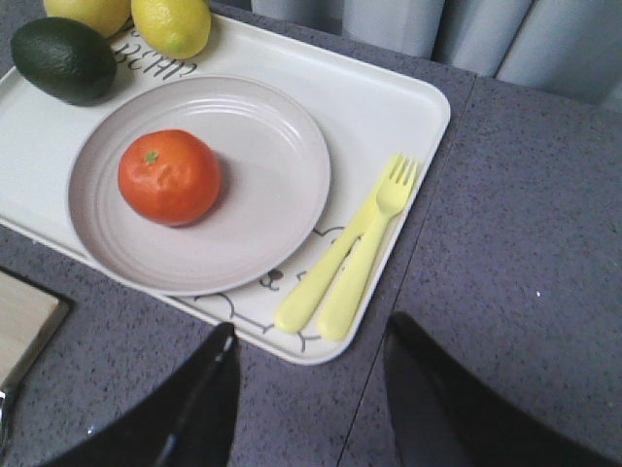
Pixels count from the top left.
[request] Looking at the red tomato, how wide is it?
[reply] 69 millimetres
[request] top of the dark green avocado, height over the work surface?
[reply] 67 millimetres
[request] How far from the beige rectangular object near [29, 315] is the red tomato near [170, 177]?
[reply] 132 millimetres
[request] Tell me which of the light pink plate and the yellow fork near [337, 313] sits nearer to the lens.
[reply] the yellow fork
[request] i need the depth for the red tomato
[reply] 323 millimetres
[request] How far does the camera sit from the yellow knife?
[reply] 330 millimetres
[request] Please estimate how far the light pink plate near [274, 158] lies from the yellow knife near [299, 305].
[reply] 132 millimetres
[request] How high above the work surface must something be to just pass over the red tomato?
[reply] 64 millimetres
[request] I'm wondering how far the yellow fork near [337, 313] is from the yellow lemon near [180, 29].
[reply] 270 millimetres
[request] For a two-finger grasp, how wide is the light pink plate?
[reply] 197 millimetres
